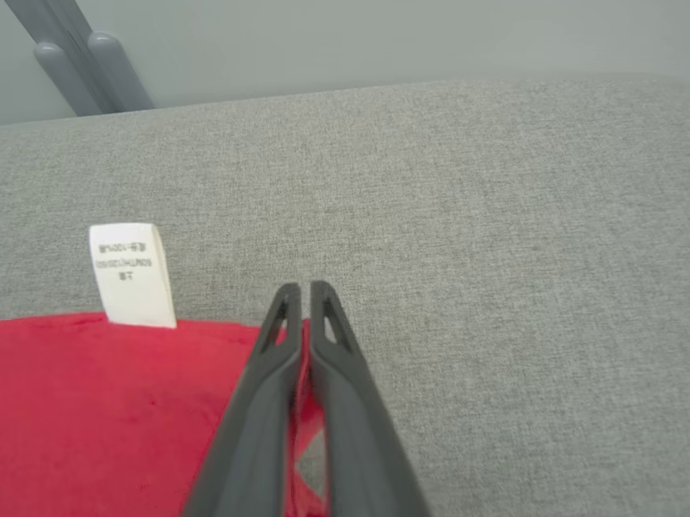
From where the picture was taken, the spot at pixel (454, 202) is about 20.4 centimeters away.
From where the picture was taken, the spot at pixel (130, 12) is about 42.8 centimeters away.
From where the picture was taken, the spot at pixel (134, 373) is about 14.3 centimeters away.
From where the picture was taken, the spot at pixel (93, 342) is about 14.8 centimeters away.
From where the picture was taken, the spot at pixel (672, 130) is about 24.7 centimeters away.
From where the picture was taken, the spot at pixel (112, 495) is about 12.7 centimeters away.
